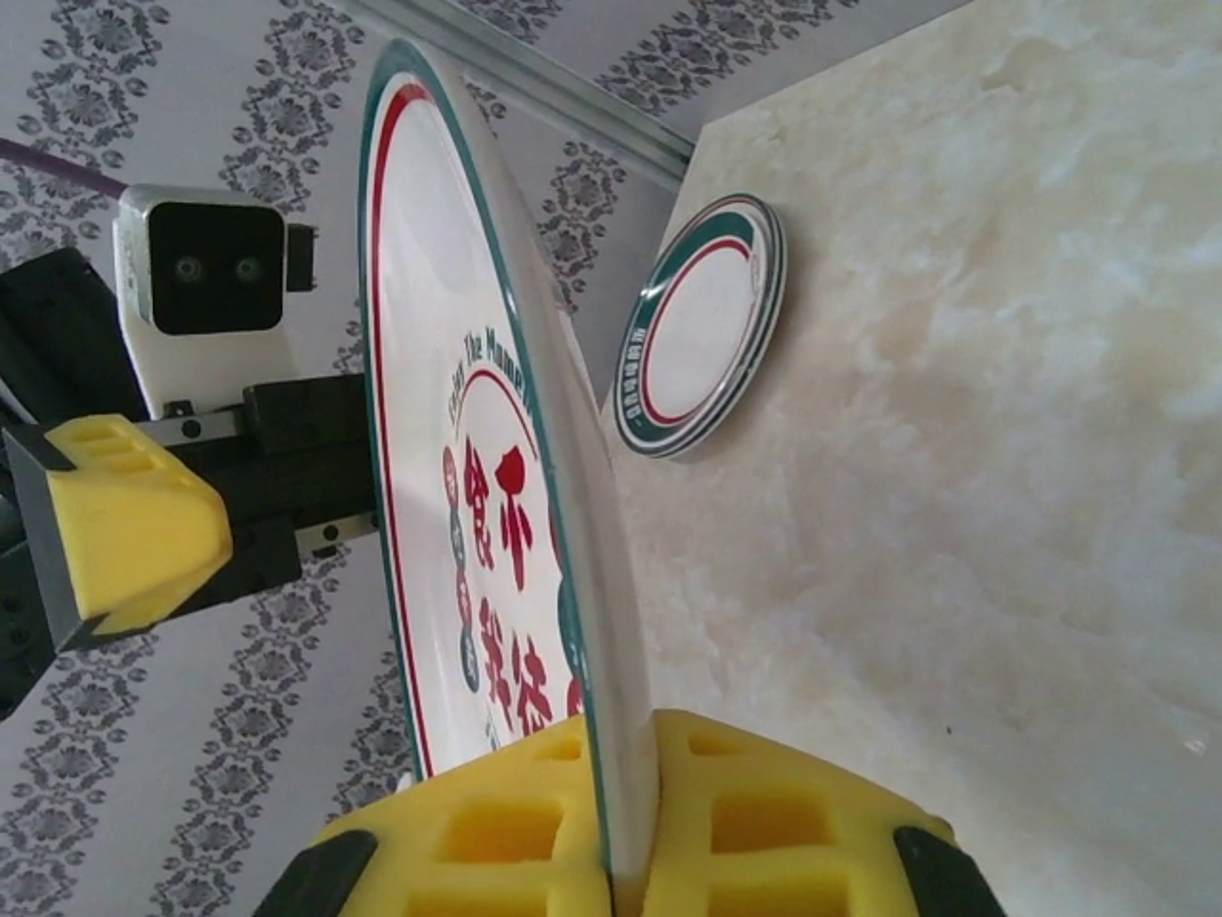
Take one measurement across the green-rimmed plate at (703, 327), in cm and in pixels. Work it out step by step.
Physical span: about 19.2 cm
Edges: (646, 454), (756, 198)
Span in pixels = sqrt((756 - 646)^2 + (454 - 198)^2) = 279 px
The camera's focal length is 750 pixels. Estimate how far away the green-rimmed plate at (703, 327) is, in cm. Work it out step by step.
Distance = focal length * physical span / span in pixels = 750 * 19.2 / 279 = 51.6 cm
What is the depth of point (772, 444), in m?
0.467
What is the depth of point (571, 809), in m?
0.068
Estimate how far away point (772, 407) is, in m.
0.478
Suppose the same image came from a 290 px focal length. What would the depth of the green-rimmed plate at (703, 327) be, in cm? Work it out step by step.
Distance = focal length * physical span / span in pixels = 290 * 19.2 / 279 = 20.0 cm
